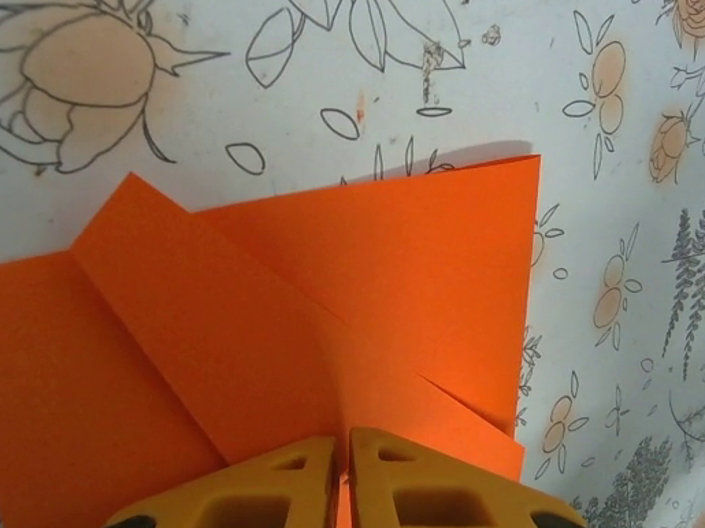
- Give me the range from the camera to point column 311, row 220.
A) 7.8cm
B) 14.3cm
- A) 7.8cm
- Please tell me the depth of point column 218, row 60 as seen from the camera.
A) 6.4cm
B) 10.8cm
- A) 6.4cm
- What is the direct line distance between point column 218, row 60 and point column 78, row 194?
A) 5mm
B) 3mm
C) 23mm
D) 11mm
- C) 23mm
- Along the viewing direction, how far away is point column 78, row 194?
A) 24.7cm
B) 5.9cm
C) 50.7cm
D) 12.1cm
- B) 5.9cm
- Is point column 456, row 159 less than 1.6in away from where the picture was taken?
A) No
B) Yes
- A) No
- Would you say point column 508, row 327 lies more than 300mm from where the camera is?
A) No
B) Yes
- A) No
